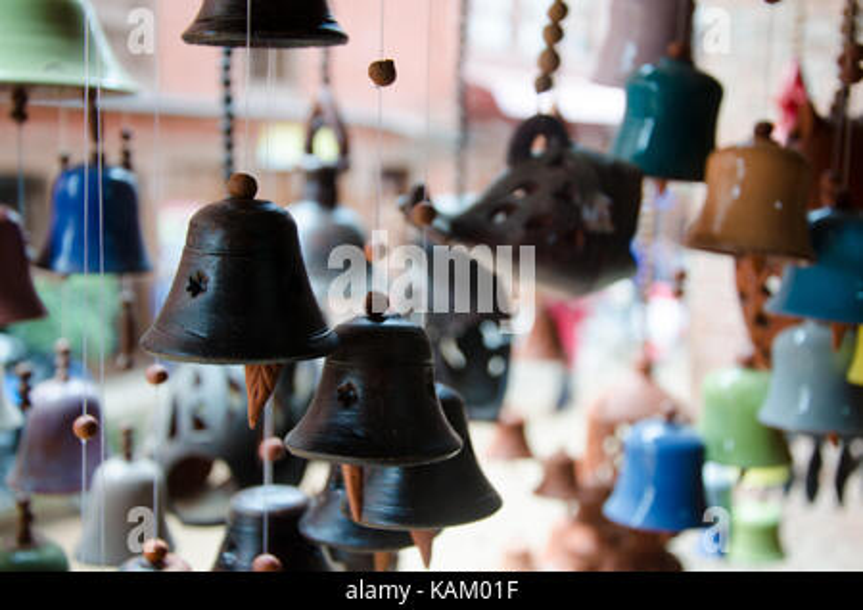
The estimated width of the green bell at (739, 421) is 6.3 centimeters.
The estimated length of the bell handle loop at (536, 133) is 3.3 centimeters.
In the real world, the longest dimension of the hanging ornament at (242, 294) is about 11.0 centimeters.
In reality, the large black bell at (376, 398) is 6.9 centimeters wide.
